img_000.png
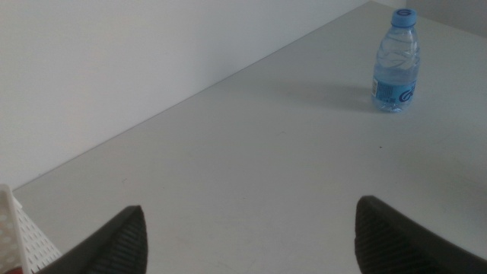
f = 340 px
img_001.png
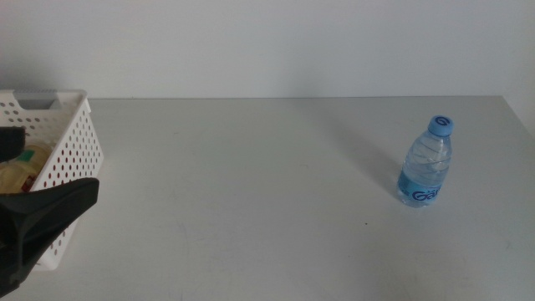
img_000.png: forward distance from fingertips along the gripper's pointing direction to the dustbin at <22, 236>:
197 millimeters
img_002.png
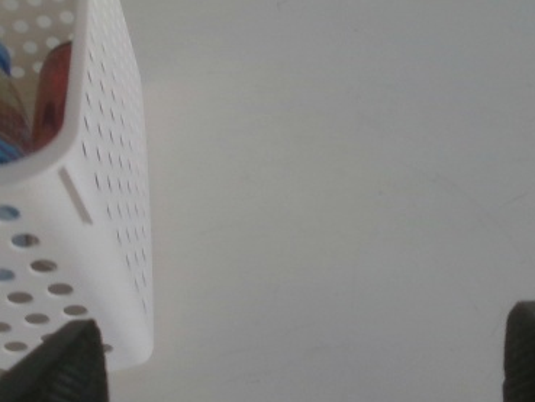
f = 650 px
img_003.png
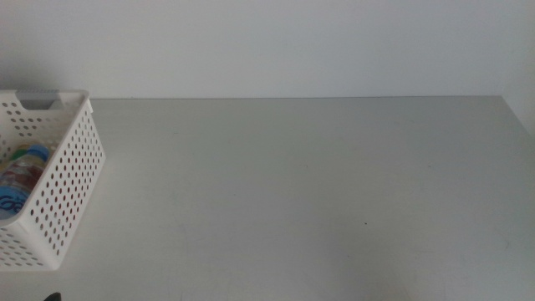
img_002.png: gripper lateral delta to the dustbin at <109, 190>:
left: 76 millimeters
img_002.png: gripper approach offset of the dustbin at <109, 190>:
143 millimeters
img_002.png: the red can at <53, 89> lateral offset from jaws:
left: 139 millimeters
